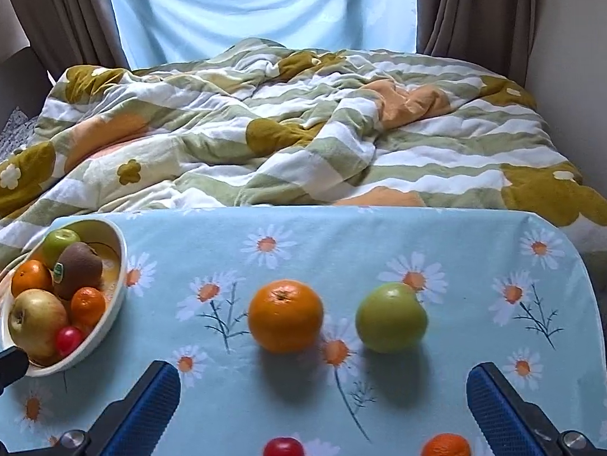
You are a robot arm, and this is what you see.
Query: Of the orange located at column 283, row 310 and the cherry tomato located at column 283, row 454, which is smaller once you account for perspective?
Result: the cherry tomato
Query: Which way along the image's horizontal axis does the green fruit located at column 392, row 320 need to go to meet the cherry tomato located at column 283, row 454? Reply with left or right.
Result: left
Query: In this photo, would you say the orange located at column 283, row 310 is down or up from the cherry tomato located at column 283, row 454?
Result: up
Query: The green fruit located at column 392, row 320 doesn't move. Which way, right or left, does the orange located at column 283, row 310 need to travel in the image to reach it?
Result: right
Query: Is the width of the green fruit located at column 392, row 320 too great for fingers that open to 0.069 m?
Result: no
